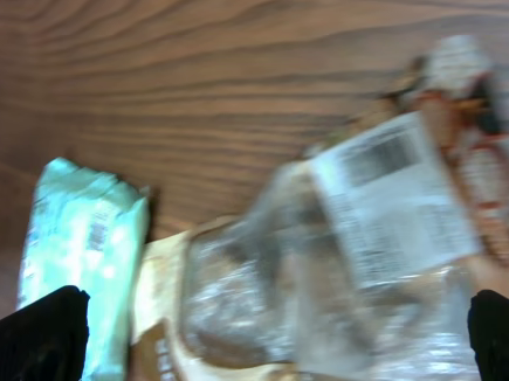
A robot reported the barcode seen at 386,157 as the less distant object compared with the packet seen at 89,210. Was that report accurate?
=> Yes.
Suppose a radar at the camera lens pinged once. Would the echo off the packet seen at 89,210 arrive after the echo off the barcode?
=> Yes.
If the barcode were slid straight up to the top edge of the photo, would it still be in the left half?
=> No.
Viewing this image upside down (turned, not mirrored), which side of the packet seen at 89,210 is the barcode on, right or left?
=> Left.
